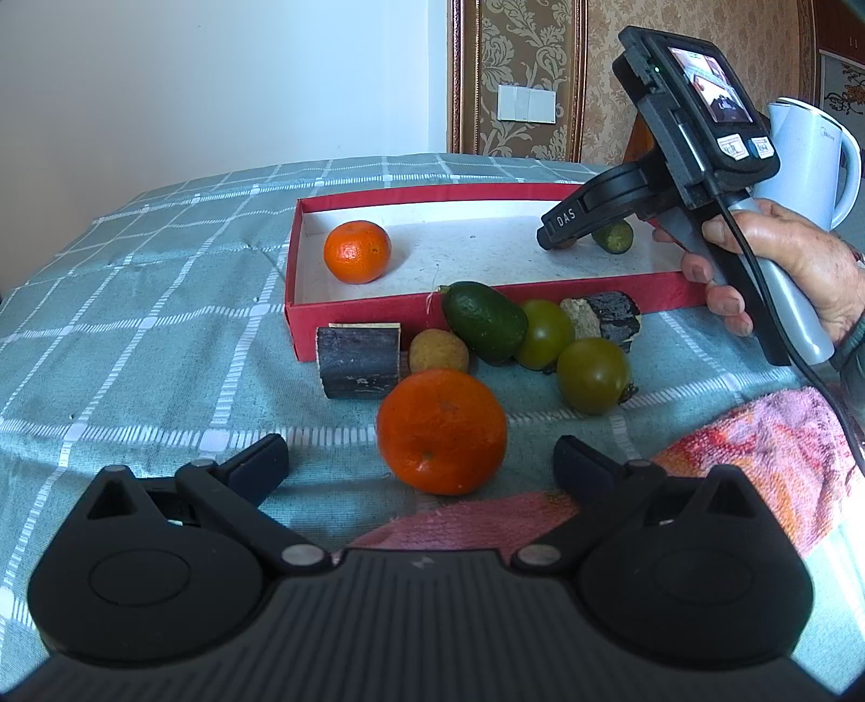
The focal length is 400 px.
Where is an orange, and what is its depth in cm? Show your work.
Pixel: (443, 425)
Endpoints: (377, 432), (506, 432)
Apparent size = 506 - 377 = 129 px
True size ≈ 4.3 cm
Distance from the camera = focal length × true size / apparent size = 400 × 4.3 / 129 = 13.3 cm
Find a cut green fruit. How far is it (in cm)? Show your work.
Pixel: (491, 325)
Endpoints: (440, 288), (519, 347)
Apparent size = √((519 - 440)² + (347 - 288)²) = 99 px
True size ≈ 4.3 cm
Distance from the camera = focal length × true size / apparent size = 400 × 4.3 / 99 = 17.4 cm
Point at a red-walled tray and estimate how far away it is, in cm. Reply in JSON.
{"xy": [476, 230], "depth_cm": 33.8}
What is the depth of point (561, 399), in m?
0.18
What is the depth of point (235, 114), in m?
0.69
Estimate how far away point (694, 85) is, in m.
0.12
